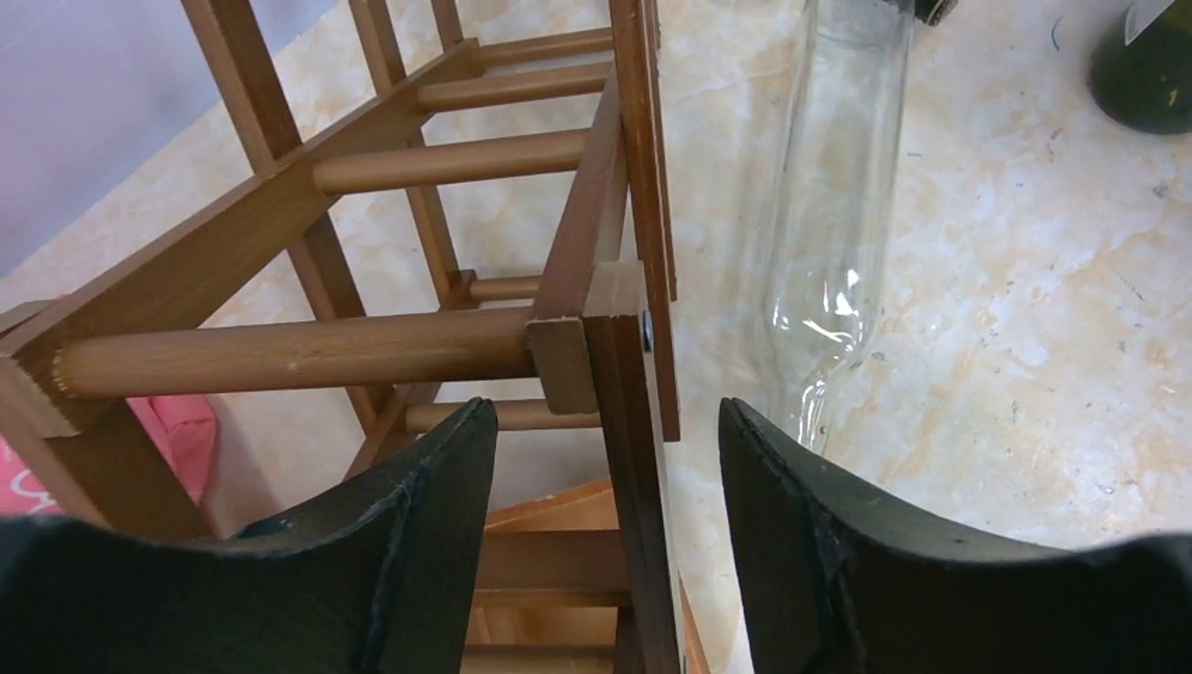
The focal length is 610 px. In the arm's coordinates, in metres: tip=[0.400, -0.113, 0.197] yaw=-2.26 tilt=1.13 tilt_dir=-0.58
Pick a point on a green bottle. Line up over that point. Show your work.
Green bottle: pixel (1140, 77)
Going straight down, the gripper lands at: (606, 415)
Offset right in the picture ≈ 0.230 m
Offset up in the picture ≈ 0.178 m
Picture right, in the arm's axes = (cos(yaw), sin(yaw)) = (cos(-2.26), sin(-2.26)) = (-0.636, -0.772)
Picture up, in the arm's axes = (-sin(yaw), cos(yaw)) = (0.772, -0.636)
Move = offset right × picture right + offset up × picture up = 0.230 × (-0.636, -0.772) + 0.178 × (0.772, -0.636) = (-0.009, -0.291) m
New position = tip + move = (0.400, -0.113) + (-0.009, -0.291) = (0.391, -0.404) m
Length of the move = √((-0.009)² + (-0.291)²) = 0.291 m
Lined up before moving (within 0.02 m)? 0.291 ≥ 0.02, so no
